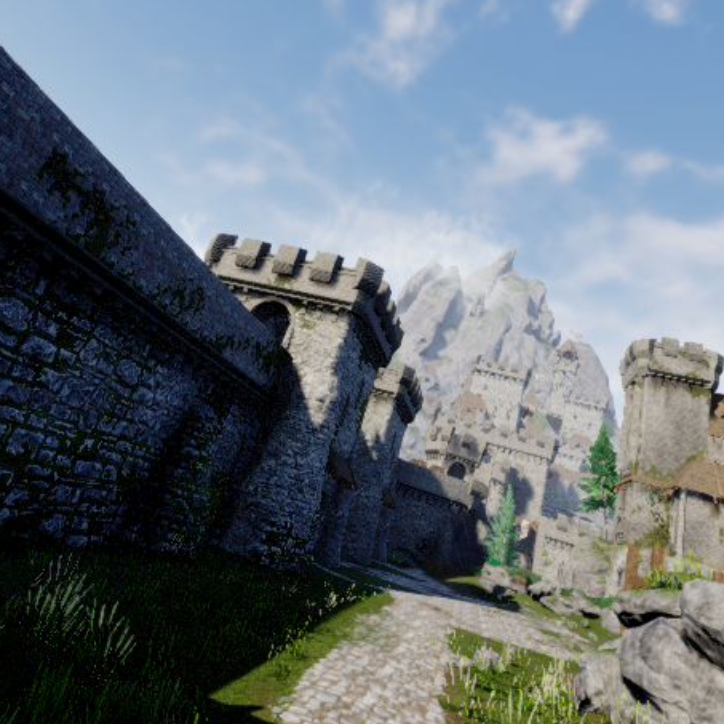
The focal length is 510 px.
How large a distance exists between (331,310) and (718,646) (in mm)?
23306

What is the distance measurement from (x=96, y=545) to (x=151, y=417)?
14.7 ft

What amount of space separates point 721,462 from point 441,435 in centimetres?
3116

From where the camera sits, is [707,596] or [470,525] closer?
[707,596]

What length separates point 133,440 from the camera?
748 inches

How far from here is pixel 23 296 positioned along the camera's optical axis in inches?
523

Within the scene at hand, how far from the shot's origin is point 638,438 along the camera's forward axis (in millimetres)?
50971

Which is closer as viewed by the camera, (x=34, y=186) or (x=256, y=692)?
(x=256, y=692)

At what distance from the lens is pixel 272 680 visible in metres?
11.2

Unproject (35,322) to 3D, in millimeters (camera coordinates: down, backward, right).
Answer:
(-1144, -13871, -8695)

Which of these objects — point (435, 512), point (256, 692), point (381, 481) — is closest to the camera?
point (256, 692)

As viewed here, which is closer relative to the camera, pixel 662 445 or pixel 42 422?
pixel 42 422

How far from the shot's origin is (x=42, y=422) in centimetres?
1503

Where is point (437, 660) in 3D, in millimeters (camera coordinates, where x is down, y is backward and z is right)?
(8826, -16480, 2284)

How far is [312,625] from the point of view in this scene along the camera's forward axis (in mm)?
16237

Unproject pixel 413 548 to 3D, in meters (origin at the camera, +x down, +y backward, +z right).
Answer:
(21.03, -61.62, 5.97)

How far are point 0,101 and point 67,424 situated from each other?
9122mm

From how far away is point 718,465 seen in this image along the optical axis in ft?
154

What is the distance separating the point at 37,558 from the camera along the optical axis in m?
14.5

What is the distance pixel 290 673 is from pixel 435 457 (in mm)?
60215

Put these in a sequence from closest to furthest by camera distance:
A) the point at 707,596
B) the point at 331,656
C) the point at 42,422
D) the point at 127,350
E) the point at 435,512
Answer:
the point at 707,596 → the point at 331,656 → the point at 42,422 → the point at 127,350 → the point at 435,512

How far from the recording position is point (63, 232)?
43.5ft

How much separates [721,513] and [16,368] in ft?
170
